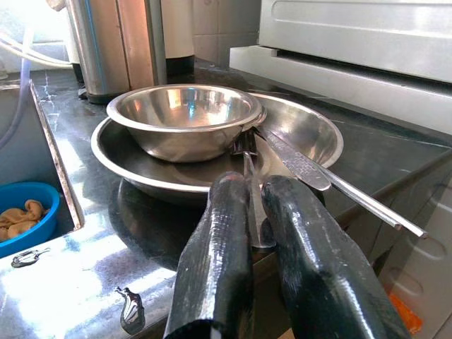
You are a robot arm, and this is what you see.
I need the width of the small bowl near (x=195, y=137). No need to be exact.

approximately 93 millimeters

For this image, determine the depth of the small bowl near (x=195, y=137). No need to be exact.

approximately 189 millimeters

